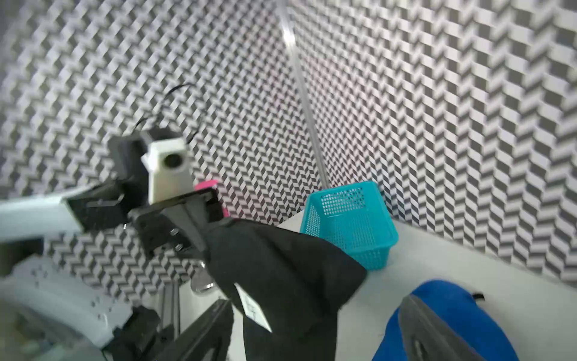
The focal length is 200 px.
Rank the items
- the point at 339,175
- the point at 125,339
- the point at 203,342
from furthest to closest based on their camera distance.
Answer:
the point at 339,175 → the point at 125,339 → the point at 203,342

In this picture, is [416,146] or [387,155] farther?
[387,155]

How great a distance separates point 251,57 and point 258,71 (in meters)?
0.048

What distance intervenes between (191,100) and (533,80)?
2.640 ft

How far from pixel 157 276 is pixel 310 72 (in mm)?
879

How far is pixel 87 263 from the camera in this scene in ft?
1.960

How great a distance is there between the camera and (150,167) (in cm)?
22.2

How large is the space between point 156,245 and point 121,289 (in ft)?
2.115

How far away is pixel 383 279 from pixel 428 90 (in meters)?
0.426

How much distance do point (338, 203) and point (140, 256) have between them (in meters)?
0.705

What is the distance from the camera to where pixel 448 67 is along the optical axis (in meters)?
0.401

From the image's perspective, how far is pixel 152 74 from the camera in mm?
597

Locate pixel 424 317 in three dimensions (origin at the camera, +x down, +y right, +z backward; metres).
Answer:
(0.047, 0.049, -0.076)

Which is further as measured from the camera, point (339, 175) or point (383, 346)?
point (339, 175)

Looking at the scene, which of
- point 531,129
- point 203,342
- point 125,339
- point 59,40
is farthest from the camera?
point 59,40

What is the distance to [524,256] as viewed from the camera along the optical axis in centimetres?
42.2

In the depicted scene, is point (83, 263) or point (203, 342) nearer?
point (203, 342)

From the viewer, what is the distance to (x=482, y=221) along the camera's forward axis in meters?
0.466

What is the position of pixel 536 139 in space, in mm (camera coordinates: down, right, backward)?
(-75, 407, -341)

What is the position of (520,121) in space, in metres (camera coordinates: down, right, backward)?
(-0.105, 0.388, -0.348)

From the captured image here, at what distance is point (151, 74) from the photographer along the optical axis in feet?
1.956

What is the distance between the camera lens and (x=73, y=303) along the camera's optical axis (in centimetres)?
35.5

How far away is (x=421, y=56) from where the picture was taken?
0.431m
